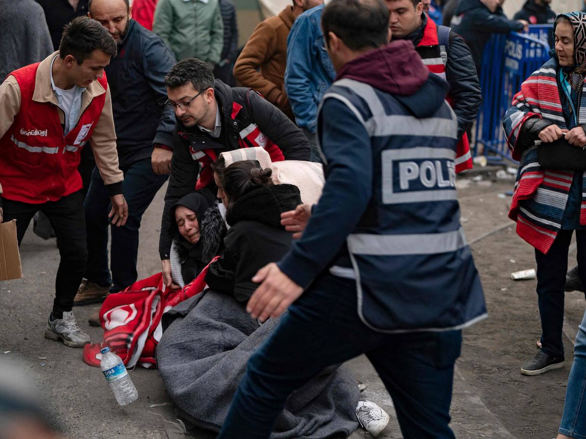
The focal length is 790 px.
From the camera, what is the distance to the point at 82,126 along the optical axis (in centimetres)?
430

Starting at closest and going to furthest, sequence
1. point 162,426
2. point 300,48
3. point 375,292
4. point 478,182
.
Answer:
point 375,292
point 162,426
point 300,48
point 478,182

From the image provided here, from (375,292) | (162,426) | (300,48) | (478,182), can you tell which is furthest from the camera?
(478,182)

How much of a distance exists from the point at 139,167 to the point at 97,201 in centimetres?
35

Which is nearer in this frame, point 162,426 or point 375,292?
point 375,292

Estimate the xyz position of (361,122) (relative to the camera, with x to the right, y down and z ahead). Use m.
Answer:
(0.20, -0.28, 2.33)

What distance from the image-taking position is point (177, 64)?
4389 mm

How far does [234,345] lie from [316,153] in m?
1.54

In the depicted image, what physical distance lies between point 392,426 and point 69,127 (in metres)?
2.28

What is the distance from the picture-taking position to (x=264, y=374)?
2.54 metres

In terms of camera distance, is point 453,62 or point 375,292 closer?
point 375,292

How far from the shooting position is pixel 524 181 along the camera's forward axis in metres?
4.27

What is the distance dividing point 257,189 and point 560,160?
163 centimetres

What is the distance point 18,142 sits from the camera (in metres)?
4.15

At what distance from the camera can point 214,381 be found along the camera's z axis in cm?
356

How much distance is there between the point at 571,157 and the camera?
4116mm

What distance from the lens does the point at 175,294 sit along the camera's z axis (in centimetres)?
457

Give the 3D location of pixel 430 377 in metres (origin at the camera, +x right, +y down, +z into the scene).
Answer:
(0.43, 0.50, 2.48)

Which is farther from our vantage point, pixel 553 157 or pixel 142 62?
pixel 142 62

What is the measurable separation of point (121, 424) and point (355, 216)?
1.97 m

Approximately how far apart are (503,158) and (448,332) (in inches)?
286

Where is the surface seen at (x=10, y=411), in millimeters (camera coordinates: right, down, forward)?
(-423, 288, 1193)

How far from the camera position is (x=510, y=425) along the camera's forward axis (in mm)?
3858
